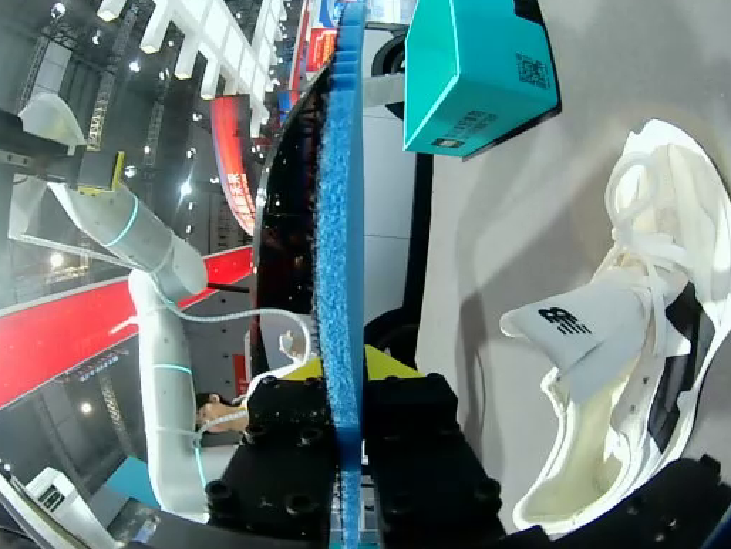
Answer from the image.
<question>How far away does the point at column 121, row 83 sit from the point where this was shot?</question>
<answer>2.91 m</answer>
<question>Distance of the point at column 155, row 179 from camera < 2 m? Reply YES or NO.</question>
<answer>NO</answer>
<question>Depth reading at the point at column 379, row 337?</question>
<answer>2.72 m</answer>
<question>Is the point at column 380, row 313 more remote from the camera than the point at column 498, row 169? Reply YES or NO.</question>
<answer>YES</answer>
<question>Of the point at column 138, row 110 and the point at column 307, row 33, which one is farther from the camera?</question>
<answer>the point at column 307, row 33</answer>
